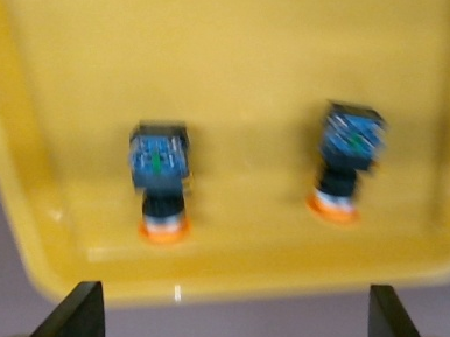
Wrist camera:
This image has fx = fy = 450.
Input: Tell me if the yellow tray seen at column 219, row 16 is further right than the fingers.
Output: No
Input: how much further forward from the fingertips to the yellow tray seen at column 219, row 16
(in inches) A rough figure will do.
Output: Measured along the approach axis, the fingertips are short of the yellow tray seen at column 219, row 16 by 5 inches.
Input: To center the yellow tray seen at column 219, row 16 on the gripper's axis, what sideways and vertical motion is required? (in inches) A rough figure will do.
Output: The in-plane displacement from the gripper axis to the yellow tray seen at column 219, row 16 amounts to 1 inch left and 5 inches up.
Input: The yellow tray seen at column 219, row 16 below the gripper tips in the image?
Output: No.
